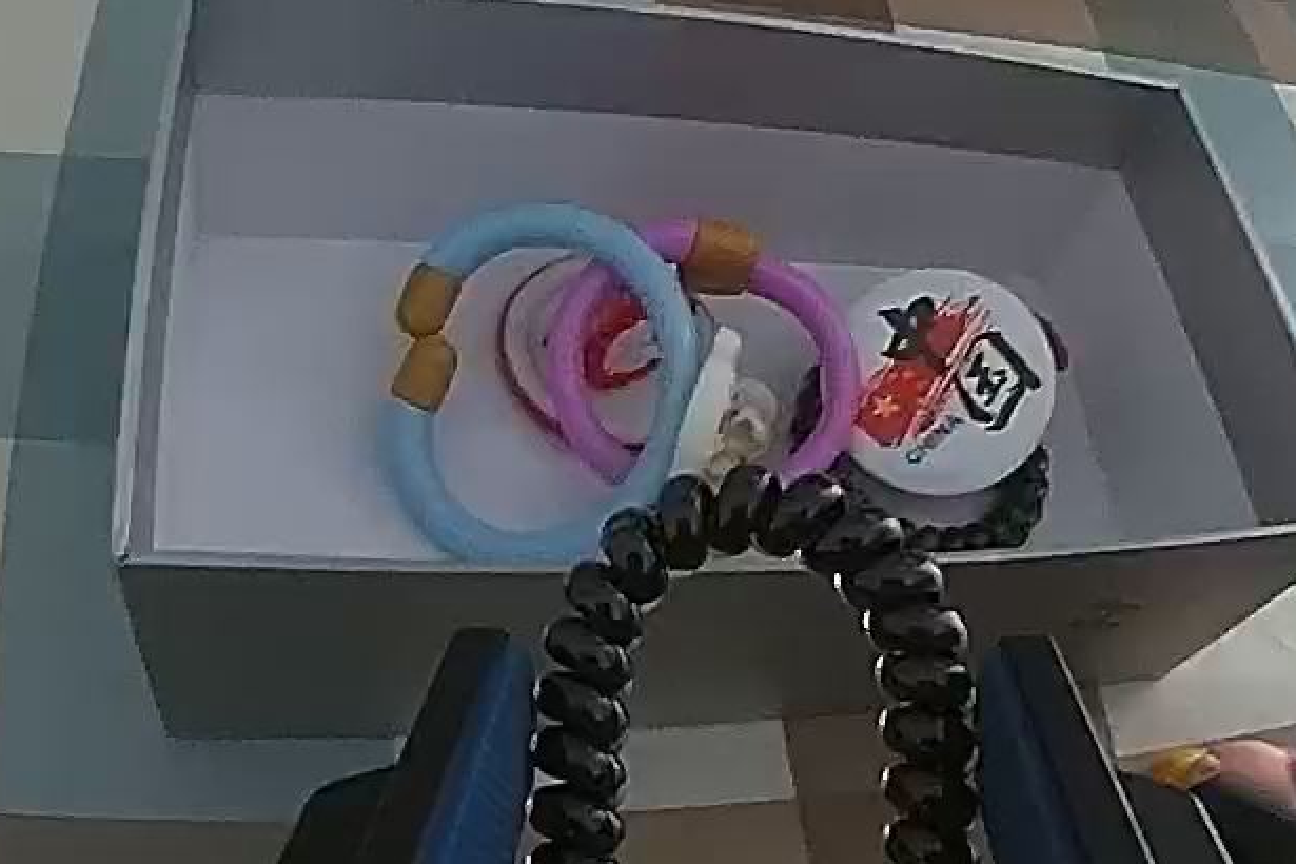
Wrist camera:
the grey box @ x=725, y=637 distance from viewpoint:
17.0 cm
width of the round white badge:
3.5 cm
